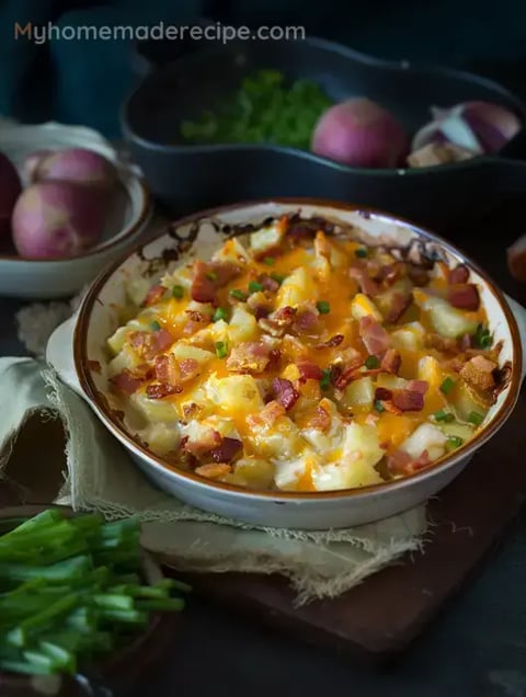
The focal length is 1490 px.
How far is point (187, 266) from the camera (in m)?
0.687
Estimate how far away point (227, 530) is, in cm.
58.9
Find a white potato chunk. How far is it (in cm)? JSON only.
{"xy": [235, 393], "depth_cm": 60.4}
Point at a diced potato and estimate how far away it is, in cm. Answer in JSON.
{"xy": [352, 461], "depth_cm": 57.7}
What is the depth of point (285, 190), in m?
0.742
